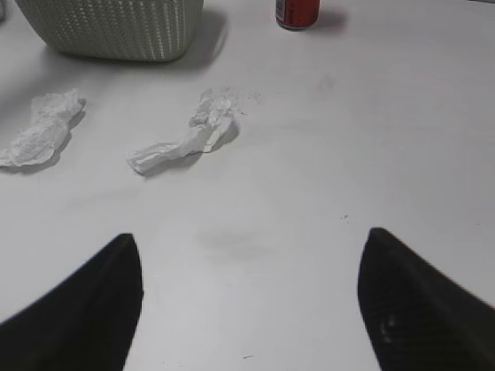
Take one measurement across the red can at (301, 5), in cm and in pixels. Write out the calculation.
Real size ≈ 5.4 cm
Edge pixels: (275, 5), (319, 5)
Apparent size = 319 − 275 = 44 px
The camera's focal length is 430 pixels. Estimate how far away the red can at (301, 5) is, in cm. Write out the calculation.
Depth = focal length × real size ÷ apparent size = 430 × 5.4 ÷ 44 = 52.8 cm
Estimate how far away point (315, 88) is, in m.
0.492
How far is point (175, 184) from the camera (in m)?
0.405
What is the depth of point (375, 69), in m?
0.513
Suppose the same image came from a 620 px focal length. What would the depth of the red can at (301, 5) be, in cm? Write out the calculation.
Depth = focal length × real size ÷ apparent size = 620 × 5.4 ÷ 44 = 76.1 cm
